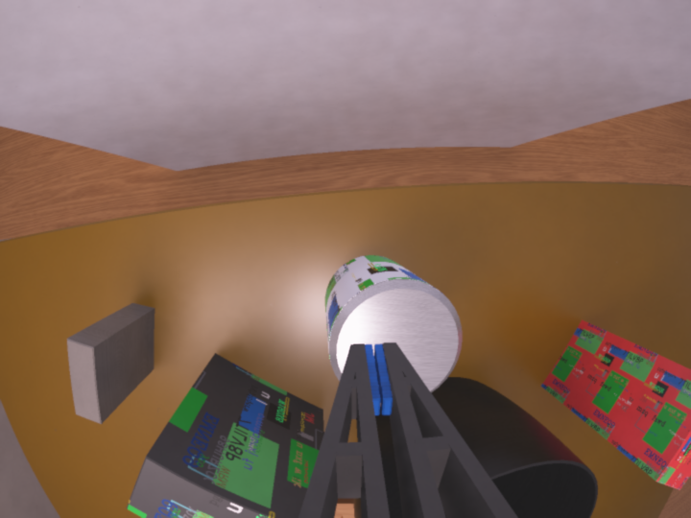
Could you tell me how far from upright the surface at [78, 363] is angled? Approx. 90°.
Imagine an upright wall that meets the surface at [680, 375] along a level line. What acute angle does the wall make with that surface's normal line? Approx. 90°.
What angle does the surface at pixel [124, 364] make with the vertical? Approx. 0°.
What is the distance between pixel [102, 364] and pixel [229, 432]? Approx. 97 millimetres.
